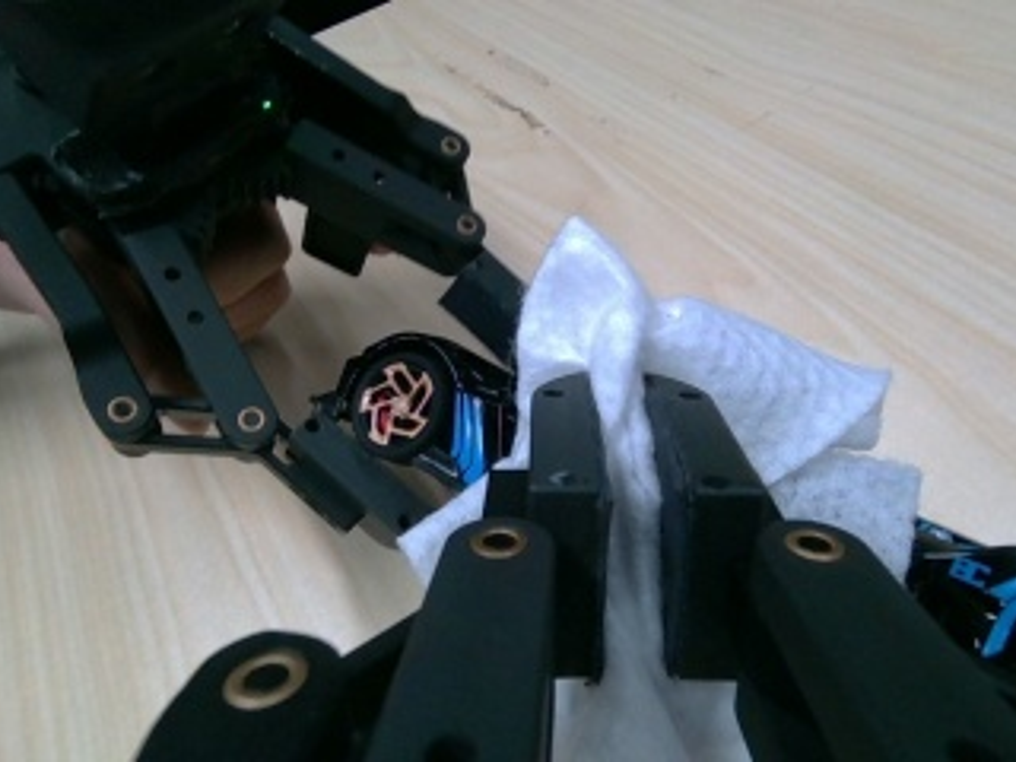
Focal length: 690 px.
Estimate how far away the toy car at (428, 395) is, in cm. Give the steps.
True span ~ 2.5 cm
Edges: (392, 461), (455, 347)
Span in the image = sqrt((455 - 392)**2 + (461 - 347)**2) = 130 px
Distance = focal length * true span / span in the image = 690 * 2.5 / 130 = 13.3 cm
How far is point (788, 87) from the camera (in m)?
0.294
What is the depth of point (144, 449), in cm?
13.1
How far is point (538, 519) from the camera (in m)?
0.074
